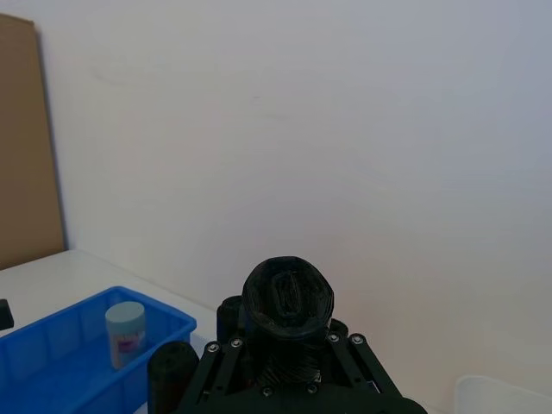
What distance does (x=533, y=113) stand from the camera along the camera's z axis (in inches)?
12.38

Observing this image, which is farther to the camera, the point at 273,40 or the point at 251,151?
the point at 251,151

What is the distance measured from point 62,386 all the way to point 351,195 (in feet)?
1.468

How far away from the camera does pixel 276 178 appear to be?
483 mm

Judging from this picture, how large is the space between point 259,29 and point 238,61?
0.168 feet

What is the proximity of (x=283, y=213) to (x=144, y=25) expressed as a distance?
0.384m

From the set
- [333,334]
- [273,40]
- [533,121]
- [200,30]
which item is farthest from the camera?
[200,30]

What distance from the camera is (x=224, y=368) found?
0.428ft

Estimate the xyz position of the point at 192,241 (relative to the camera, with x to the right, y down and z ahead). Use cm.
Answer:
(-14.6, 6.1, 60.4)

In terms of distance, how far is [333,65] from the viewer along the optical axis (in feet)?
1.335

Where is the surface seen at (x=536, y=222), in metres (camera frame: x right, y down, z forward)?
(0.257, 0.014, 0.330)

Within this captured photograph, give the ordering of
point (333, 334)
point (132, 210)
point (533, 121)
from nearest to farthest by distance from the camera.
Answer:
point (333, 334) < point (533, 121) < point (132, 210)

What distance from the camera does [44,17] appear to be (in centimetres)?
68.6

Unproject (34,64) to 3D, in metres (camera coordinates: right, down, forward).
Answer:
(-0.501, -0.299, 0.702)

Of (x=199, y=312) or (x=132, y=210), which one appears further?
(x=132, y=210)

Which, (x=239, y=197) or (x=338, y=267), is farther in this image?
(x=239, y=197)

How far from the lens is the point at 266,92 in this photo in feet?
1.522

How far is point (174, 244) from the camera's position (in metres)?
0.634

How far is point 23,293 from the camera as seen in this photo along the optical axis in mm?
637

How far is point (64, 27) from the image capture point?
2.164 feet

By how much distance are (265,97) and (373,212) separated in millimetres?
212

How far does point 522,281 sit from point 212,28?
0.500m

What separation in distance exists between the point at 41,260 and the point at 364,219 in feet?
2.369
